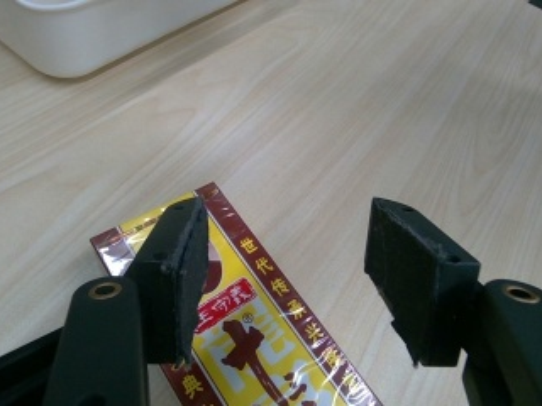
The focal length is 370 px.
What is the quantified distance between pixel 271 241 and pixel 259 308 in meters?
0.050

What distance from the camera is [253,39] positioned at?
27.4 centimetres

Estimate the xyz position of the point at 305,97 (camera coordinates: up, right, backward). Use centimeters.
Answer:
(7.3, 2.3, -25.2)

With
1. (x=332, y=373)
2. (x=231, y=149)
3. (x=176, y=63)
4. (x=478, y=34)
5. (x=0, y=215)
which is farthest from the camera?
(x=478, y=34)

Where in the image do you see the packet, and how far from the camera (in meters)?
[253,330], 0.136 meters

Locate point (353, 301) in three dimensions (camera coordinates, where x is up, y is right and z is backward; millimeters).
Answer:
(-48, 39, -179)

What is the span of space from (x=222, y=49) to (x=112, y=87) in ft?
0.277

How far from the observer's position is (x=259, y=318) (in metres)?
0.139

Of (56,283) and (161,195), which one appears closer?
(56,283)

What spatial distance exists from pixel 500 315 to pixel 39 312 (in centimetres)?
15.6

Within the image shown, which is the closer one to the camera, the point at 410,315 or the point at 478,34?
the point at 410,315

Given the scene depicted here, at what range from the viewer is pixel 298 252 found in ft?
0.610

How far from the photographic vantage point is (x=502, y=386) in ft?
0.208

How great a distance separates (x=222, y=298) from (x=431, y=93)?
0.786 feet

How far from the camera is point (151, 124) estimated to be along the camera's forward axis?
8.19 inches

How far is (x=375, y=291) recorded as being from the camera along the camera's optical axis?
18.4 centimetres

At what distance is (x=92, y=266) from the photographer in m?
0.158

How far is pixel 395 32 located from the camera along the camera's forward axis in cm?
32.7
